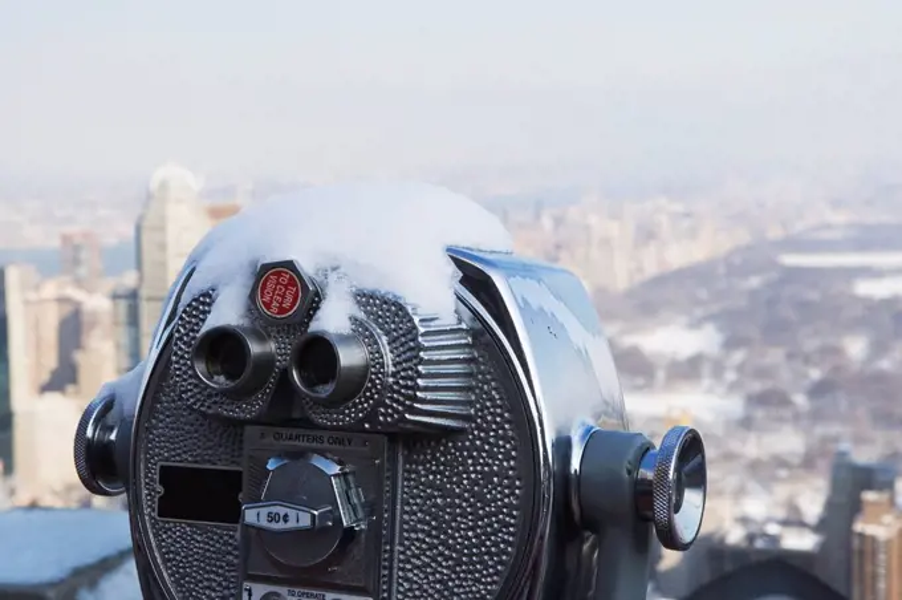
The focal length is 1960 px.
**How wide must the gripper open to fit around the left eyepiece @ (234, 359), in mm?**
56mm

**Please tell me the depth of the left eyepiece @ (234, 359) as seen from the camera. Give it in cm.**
131.4cm

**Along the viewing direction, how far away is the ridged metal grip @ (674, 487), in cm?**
127.4cm

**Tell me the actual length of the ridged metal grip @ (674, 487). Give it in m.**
0.080m

